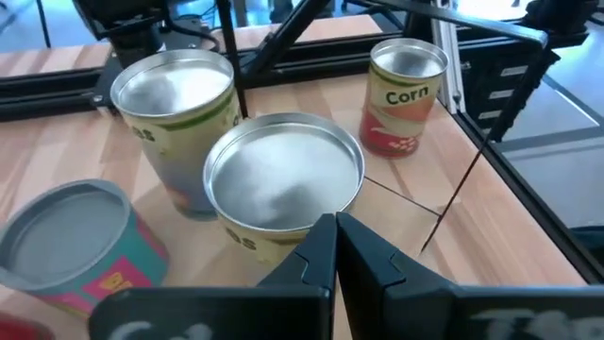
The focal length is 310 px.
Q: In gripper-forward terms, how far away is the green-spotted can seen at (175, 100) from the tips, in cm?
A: 5.9 cm
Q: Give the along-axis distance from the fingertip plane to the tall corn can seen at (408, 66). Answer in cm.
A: 15.6 cm
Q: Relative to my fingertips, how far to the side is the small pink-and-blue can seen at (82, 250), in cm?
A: 11.7 cm left
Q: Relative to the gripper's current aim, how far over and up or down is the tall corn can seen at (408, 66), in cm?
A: 7.0 cm right and 5.2 cm up
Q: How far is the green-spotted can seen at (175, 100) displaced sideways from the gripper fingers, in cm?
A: 7.5 cm left
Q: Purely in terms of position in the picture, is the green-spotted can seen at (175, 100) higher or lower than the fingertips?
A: higher
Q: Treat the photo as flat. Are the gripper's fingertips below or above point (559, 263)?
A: above
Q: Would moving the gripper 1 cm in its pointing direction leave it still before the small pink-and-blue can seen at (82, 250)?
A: yes
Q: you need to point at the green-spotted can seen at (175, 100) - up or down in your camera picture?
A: up
